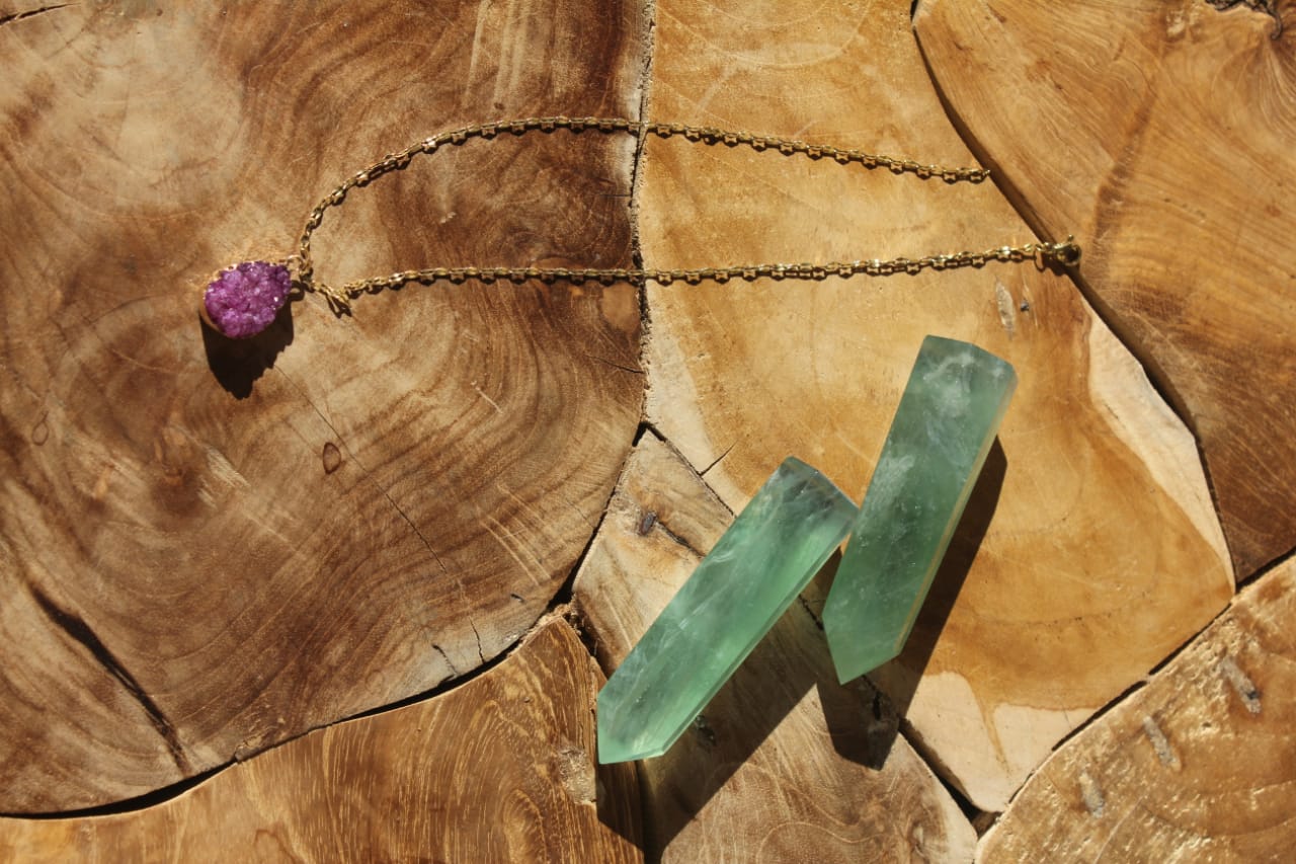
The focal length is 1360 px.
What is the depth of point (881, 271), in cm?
34.8
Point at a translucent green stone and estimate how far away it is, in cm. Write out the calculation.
Pixel: (914, 499)
Endpoints: (843, 682), (976, 346)
Size in pixels = sqrt((976 - 843)**2 + (682 - 346)**2) = 361 px
Actual size ~ 8.9 cm
Distance from the camera = focal length * actual size / size in pixels = 1360 * 8.9 / 361 = 33.5 cm
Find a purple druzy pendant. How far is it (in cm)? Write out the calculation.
Pixel: (246, 297)
Endpoints: (211, 320), (287, 271)
Size in pixels = sqrt((287 - 211)**2 + (320 - 271)**2) = 90 px
Actual size ~ 2.2 cm
Distance from the camera = focal length * actual size / size in pixels = 1360 * 2.2 / 90 = 33.2 cm
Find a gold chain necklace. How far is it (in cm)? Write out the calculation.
Pixel: (275, 280)
Endpoints: (211, 286), (1072, 240)
Size in pixels = sqrt((1072 - 211)**2 + (286 - 240)**2) = 862 px
Actual size ~ 21.6 cm
Distance from the camera = focal length * actual size / size in pixels = 1360 * 21.6 / 862 = 34.1 cm
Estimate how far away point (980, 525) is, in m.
0.348
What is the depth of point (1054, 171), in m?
0.349
